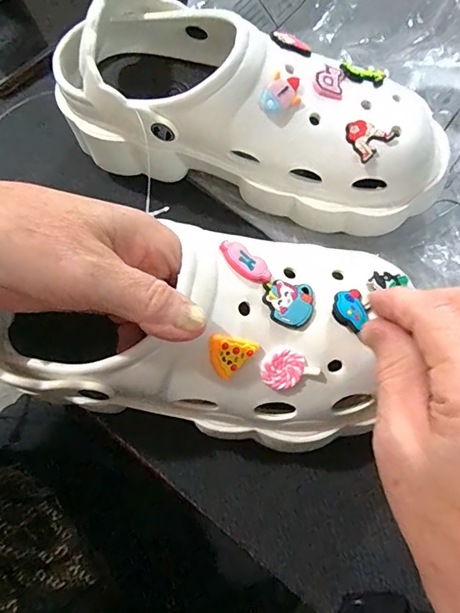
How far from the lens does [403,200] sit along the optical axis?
0.899ft

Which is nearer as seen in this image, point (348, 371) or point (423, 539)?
point (423, 539)

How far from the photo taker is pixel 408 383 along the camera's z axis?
173 mm

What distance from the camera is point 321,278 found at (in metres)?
0.230

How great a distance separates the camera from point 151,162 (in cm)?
30.4

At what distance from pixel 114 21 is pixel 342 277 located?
0.777 feet

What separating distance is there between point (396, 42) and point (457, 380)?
33.7 cm

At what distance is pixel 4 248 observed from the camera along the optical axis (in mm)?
163

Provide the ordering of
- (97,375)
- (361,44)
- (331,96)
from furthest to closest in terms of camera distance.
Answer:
1. (361,44)
2. (331,96)
3. (97,375)

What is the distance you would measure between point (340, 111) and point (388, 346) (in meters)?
0.150

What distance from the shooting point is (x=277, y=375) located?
218 millimetres

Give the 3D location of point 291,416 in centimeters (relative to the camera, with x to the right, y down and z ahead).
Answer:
(3.3, 5.8, 23.3)

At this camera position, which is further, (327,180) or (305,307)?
(327,180)

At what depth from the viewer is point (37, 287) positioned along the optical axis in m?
0.168

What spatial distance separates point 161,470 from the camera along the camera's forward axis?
0.928 ft

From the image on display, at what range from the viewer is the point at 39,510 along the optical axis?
0.312 m

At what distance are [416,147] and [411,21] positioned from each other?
7.06 inches

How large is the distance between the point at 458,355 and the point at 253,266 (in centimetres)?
10.2

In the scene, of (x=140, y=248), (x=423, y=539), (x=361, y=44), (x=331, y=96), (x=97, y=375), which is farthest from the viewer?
(x=361, y=44)

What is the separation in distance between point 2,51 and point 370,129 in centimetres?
32.9

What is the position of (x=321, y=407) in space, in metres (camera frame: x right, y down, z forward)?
(0.048, 0.053, 0.230)

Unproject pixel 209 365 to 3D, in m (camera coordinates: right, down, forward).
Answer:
(-0.010, 0.029, 0.213)

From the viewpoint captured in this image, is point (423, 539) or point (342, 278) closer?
point (423, 539)
